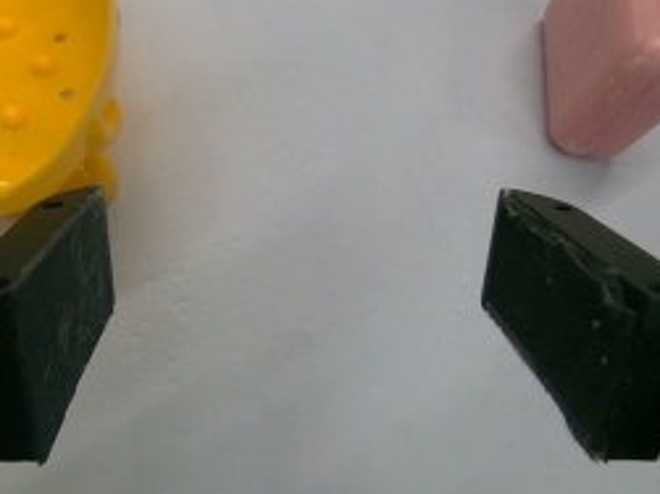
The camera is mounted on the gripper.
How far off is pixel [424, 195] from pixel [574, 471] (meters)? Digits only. 0.097
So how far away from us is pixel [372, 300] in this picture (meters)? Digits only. 0.185
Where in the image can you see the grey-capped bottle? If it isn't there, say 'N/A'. N/A
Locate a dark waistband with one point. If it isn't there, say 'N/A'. N/A
